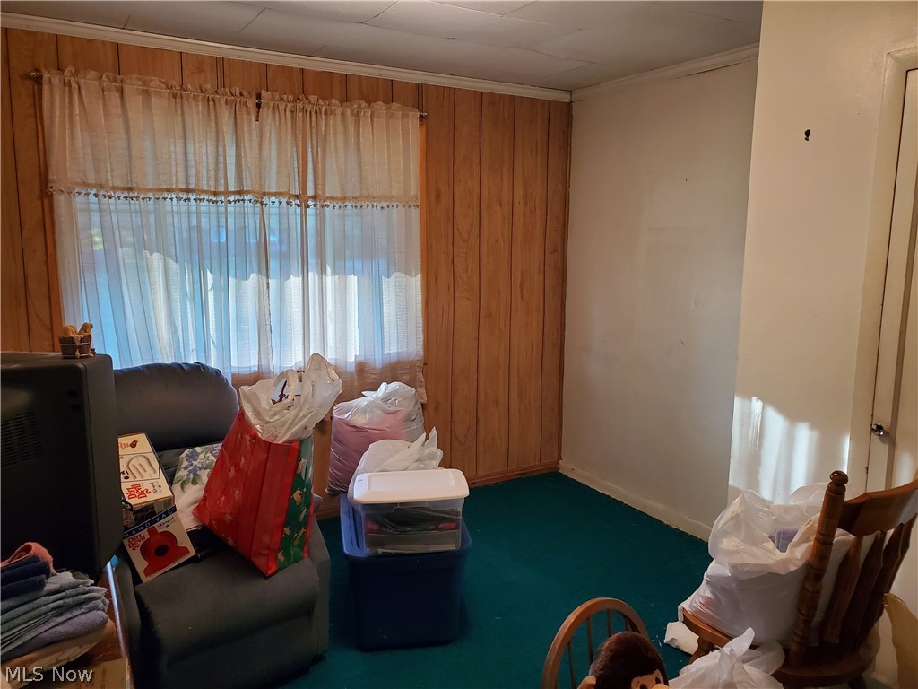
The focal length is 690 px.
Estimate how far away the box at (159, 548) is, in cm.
235.3
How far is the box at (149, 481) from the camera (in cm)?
258.4
